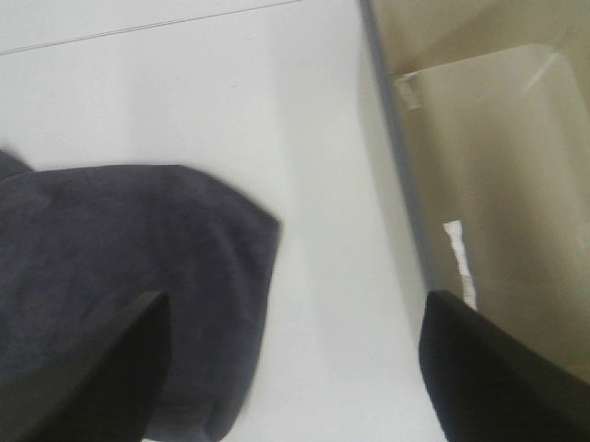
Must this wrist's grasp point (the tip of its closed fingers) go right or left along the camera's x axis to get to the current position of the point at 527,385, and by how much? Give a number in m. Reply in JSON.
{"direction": "right", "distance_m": 0.038}

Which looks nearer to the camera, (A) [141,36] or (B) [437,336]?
(B) [437,336]

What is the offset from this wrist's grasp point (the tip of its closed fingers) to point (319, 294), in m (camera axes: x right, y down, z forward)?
(0.024, 0.057, 0.334)

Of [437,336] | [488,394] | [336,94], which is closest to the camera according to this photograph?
[488,394]

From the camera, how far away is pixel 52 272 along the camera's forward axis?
18.77 inches

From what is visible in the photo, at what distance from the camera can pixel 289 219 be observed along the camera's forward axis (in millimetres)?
470

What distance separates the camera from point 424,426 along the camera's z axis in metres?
0.425

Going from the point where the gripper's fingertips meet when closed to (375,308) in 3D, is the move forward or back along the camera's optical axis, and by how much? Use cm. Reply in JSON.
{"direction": "forward", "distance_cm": 32.7}

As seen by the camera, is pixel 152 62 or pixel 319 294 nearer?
pixel 319 294

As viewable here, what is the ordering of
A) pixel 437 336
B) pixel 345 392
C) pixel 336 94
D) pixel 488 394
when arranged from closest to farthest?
pixel 488 394 → pixel 437 336 → pixel 345 392 → pixel 336 94

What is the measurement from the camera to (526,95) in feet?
1.549

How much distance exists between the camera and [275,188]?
1.567 ft

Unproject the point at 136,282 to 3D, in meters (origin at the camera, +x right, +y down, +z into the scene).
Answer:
(-0.160, 0.078, 0.468)

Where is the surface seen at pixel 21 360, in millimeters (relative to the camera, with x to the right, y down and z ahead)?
(-271, 155, 461)

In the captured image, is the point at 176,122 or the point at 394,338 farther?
the point at 176,122

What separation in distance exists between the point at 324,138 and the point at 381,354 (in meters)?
0.223

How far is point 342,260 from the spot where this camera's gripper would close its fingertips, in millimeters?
342

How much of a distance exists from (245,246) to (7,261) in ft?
0.816

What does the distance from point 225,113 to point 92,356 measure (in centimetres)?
43.4

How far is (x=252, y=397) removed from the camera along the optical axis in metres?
0.441

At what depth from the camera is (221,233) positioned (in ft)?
1.538

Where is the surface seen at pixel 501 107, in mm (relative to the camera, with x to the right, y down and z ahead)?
(210, -99, 472)

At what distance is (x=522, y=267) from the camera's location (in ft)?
1.448

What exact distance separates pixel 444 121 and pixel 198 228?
0.276 m

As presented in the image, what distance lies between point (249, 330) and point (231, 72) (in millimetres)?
275

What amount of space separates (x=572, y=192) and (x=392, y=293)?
0.653 feet

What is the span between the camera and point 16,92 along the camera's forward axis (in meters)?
0.521
